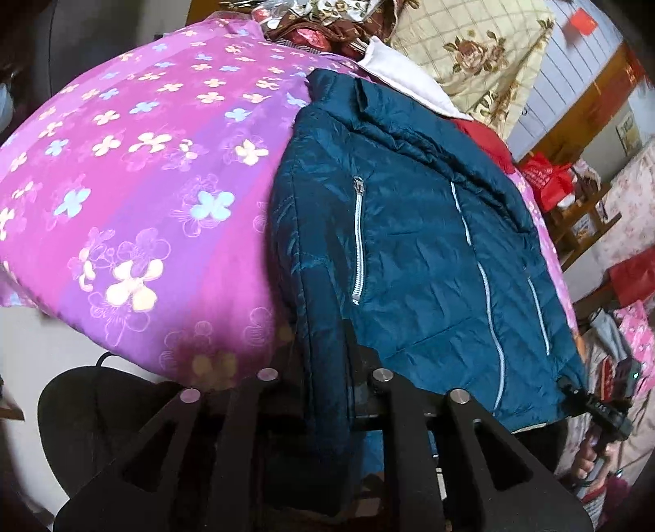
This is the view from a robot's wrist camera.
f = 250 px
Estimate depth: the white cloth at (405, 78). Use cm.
about 61.9 cm

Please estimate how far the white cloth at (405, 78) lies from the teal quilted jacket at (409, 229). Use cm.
about 70.8 cm

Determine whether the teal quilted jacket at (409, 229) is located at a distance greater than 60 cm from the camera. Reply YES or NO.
NO

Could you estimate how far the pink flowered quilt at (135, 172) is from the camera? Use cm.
about 18.5 cm

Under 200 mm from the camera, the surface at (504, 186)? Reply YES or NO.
NO

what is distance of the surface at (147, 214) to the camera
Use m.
about 0.175 m

